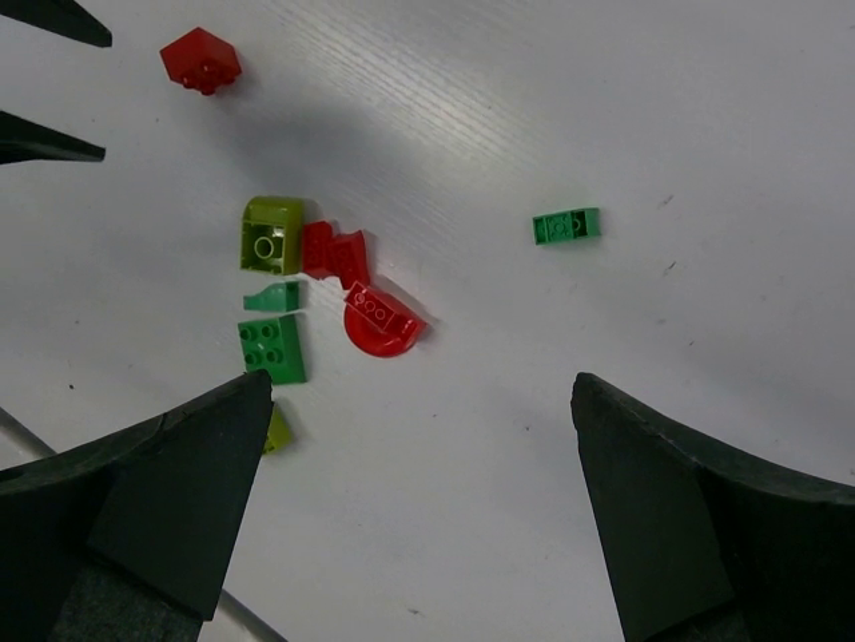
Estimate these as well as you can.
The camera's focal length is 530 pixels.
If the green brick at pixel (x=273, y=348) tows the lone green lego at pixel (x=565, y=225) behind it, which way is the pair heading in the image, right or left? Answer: left
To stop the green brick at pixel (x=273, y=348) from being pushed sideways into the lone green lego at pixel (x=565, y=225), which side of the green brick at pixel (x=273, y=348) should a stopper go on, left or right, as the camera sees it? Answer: right
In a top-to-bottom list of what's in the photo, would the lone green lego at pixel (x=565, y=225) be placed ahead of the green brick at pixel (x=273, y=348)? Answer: yes
